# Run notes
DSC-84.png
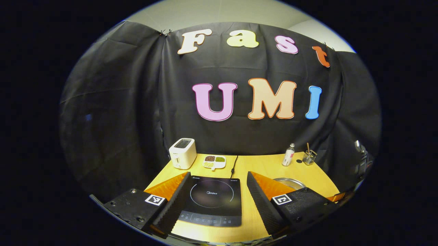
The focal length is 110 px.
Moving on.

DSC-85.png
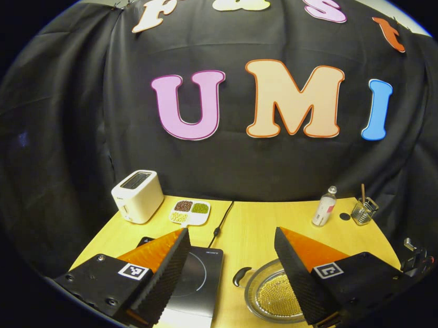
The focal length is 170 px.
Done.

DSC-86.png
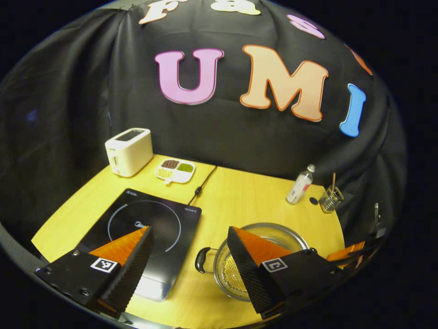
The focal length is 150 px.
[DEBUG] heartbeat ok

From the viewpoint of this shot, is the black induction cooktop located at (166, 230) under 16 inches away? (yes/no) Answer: Yes.
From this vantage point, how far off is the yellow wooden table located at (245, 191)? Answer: Approximately 22.4 inches.
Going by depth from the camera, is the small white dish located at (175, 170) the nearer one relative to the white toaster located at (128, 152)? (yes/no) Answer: No.
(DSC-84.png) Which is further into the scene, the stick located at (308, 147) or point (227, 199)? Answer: Looks like the stick located at (308, 147).
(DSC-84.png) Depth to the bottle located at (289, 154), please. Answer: 22.1 inches, roughly.
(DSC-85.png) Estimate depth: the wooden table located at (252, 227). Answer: Around 22.1 inches.
